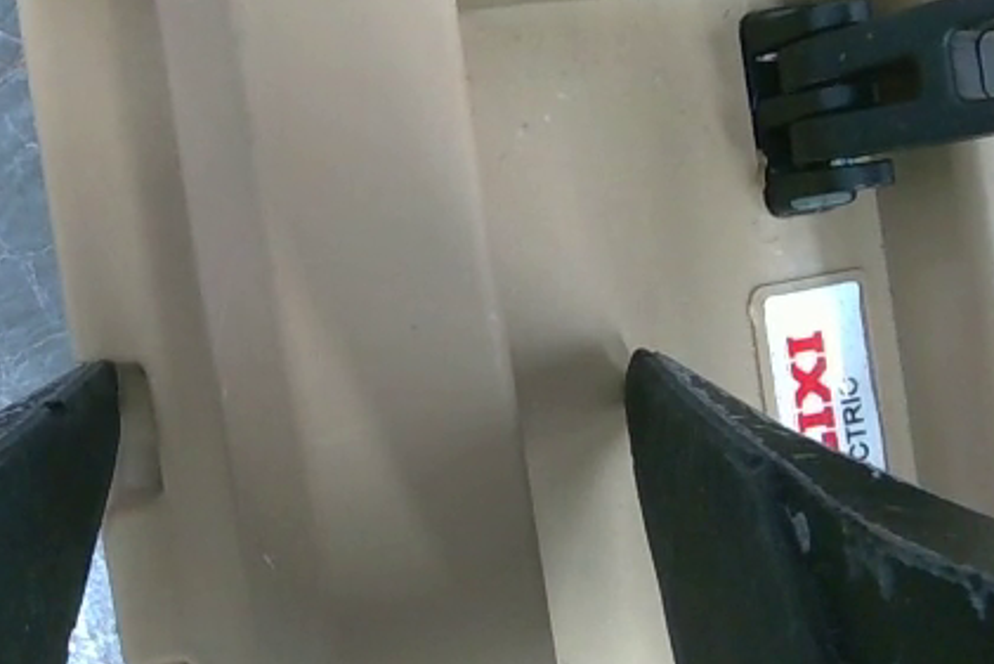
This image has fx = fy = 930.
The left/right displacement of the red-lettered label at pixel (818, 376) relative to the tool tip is 8cm to the right.
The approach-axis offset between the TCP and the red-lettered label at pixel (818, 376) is 1cm.
